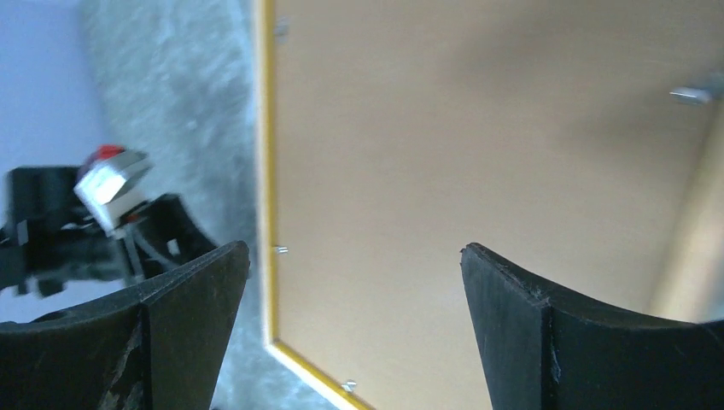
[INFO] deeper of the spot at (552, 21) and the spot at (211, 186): the spot at (211, 186)
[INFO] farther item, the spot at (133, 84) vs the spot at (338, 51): the spot at (133, 84)
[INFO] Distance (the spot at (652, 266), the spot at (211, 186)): 446 millimeters
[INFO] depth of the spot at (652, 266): 188 millimeters
